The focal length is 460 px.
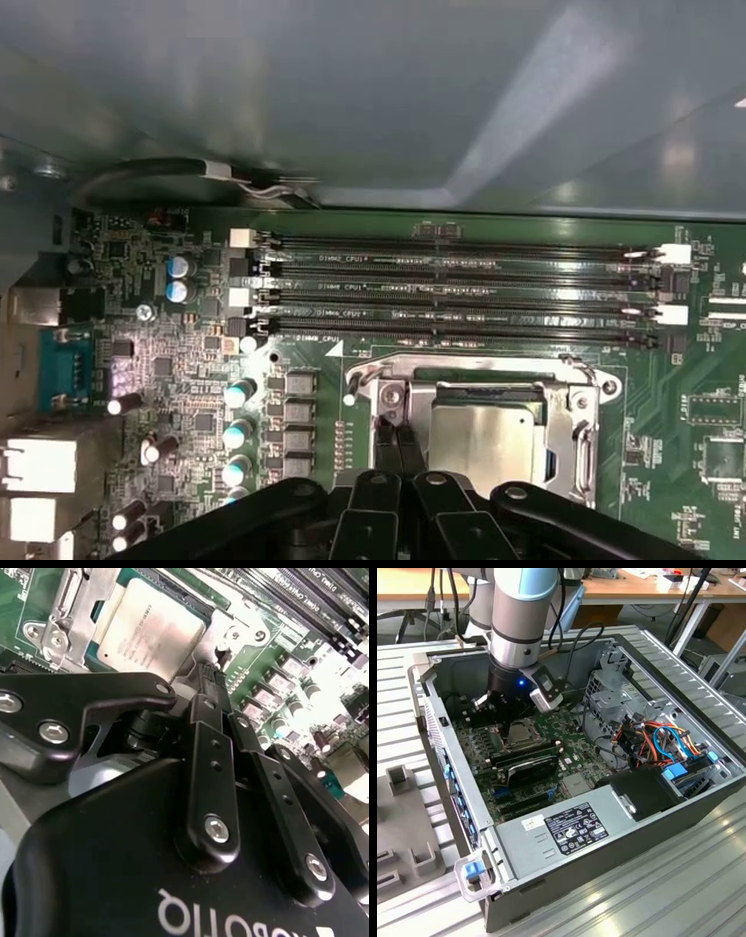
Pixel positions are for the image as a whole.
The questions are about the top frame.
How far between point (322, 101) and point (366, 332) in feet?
0.336

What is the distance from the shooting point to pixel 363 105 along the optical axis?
89 millimetres

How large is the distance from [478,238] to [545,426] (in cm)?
7.3

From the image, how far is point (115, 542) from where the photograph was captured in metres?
0.168

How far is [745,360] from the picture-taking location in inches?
6.84

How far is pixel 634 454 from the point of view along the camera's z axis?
0.573ft

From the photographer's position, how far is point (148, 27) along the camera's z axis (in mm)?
65

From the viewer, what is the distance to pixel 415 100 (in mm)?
85

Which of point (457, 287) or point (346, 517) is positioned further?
point (457, 287)

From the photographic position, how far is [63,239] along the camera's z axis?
0.141 meters

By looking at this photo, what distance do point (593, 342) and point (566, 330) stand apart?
0.011m

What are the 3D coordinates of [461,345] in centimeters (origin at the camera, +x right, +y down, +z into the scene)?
(3.4, 2.2, 17.5)

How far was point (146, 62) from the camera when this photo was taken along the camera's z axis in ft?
0.246

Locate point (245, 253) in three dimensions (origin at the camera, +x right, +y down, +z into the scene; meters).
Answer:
(-0.044, -0.012, 0.164)

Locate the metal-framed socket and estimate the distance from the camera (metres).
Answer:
(583, 403), 0.169 metres

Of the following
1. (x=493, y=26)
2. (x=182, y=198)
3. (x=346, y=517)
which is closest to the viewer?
(x=493, y=26)

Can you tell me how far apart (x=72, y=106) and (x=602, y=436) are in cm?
19.4

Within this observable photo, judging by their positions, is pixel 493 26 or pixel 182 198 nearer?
pixel 493 26
